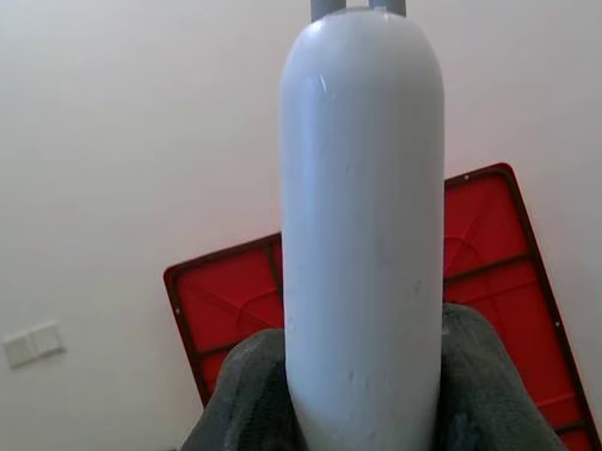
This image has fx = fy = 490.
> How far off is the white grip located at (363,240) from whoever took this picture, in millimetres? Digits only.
64
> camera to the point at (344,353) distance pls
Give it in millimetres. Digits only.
66
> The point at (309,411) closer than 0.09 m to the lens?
yep
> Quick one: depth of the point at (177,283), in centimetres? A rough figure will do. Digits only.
110
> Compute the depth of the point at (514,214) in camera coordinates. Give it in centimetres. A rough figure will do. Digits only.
107
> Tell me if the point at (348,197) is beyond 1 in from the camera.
yep
